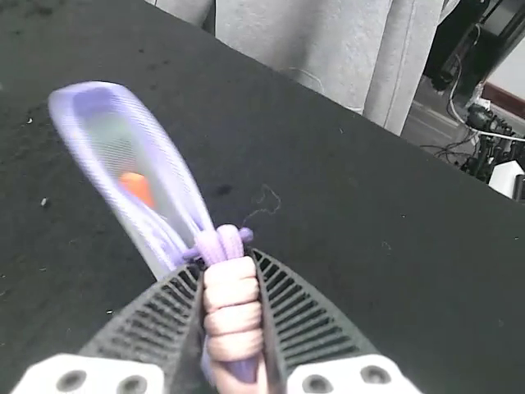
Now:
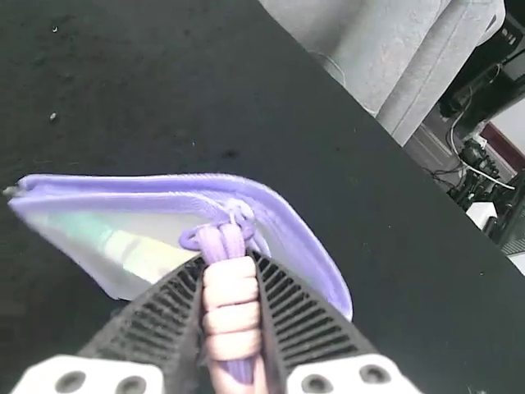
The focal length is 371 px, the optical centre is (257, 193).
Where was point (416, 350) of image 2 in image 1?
[474, 339]
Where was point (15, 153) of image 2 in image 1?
[16, 247]
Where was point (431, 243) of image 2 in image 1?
[457, 221]
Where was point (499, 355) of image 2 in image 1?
out of view
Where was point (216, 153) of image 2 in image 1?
[210, 193]
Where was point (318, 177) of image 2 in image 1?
[318, 187]
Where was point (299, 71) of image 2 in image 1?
[271, 91]
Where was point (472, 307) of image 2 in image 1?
[522, 277]
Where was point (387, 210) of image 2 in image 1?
[399, 200]
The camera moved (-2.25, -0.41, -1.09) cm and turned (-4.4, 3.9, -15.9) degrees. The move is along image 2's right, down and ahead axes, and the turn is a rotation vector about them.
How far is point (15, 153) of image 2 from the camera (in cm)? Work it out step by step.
Same point in image 1: (16, 247)
Lens distortion: small
Without the rotation = (16, 247) rotated by (4.4, -3.9, 15.9) degrees = (-23, 146)
Parallax in x = -23 − 15 = -38 px
Pixels from centre = -23 − 257 = -280 px
Depth = (focal length × move right − pixels from centre × move ahead) / parallax = (371 × (-2.25) − (-280) × (-1.09)) / (-38) = (-834.75 − 305.2) / (-38) = -1139.95 / (-38) = 30.0 cm
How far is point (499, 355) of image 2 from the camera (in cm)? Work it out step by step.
Same point in image 1: out of view, so can't triangulate
Estimated depth ≈ 35.9 cm
